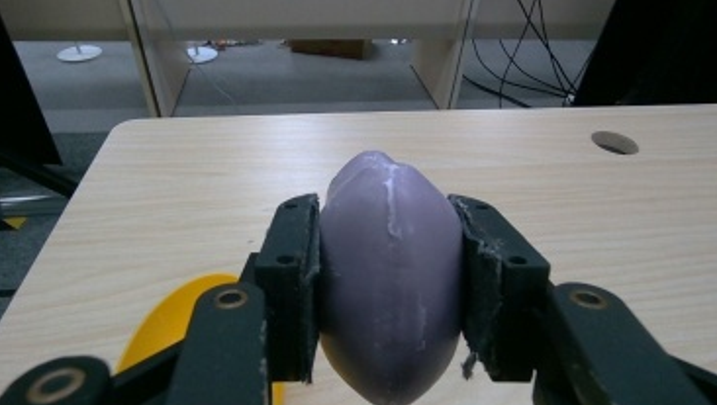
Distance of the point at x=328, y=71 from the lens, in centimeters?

247.9 cm, roughly.

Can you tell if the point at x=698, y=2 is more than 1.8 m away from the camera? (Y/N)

N.

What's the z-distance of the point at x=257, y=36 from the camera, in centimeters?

171.5 cm from the camera.

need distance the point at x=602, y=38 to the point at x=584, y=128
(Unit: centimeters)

That's roughly 120.2 cm.

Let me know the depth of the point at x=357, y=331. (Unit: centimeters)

The depth is 8.0 cm.

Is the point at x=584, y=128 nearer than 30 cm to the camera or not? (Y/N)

N.

